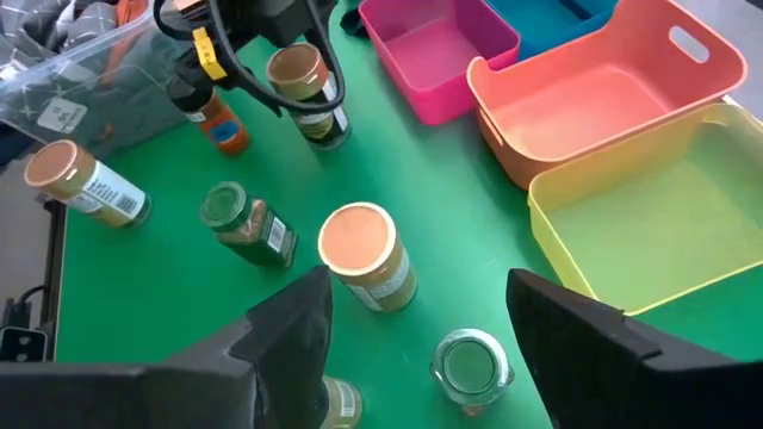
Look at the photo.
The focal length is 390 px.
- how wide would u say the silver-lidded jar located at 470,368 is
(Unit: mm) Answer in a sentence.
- The physical width of the silver-lidded jar located at 470,368 comes out to 42 mm.
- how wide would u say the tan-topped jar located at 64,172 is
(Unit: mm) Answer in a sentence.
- The physical width of the tan-topped jar located at 64,172 comes out to 55 mm.
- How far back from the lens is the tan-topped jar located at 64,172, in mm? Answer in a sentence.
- Along the camera's viewing axis, the tan-topped jar located at 64,172 is 387 mm out.
